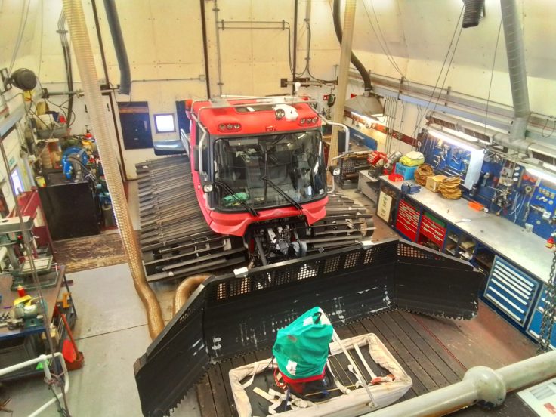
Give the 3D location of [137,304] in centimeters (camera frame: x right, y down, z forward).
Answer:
(-192, 131, 503)

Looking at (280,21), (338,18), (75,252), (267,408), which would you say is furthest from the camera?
(280,21)

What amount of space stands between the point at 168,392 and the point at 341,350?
1.70 metres

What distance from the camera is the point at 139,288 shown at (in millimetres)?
5055

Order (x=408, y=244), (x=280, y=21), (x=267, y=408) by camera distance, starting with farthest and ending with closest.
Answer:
(x=280, y=21) → (x=408, y=244) → (x=267, y=408)

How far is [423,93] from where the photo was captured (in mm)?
7078

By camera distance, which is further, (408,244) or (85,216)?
(85,216)

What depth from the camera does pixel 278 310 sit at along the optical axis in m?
3.99

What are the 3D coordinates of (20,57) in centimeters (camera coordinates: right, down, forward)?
(-483, -283, 695)

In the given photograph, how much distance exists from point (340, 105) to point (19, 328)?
5649 mm

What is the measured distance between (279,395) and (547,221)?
4.34 m

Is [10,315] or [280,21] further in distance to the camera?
[280,21]

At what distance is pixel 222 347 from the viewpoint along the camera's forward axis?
3762mm

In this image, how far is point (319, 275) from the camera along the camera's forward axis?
408 centimetres

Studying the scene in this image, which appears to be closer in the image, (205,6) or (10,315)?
(10,315)

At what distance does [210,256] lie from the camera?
509 cm

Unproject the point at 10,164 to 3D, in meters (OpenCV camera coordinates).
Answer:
(-3.96, -0.65, 5.46)

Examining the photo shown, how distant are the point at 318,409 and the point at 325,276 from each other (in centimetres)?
142

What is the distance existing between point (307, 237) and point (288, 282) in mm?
1424

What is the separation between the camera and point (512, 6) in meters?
3.94

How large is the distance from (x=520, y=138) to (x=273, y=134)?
344cm

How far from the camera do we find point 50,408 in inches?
143

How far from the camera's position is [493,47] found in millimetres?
5184
